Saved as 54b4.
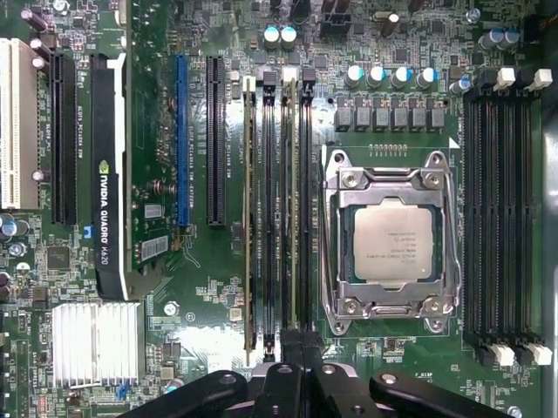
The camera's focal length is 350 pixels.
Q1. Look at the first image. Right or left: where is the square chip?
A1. Left

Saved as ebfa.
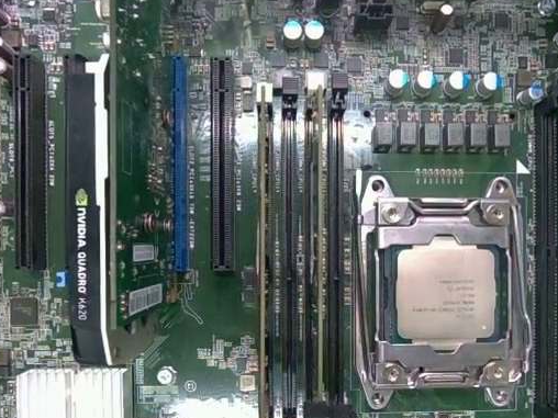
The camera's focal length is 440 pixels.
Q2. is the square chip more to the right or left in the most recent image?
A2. Left

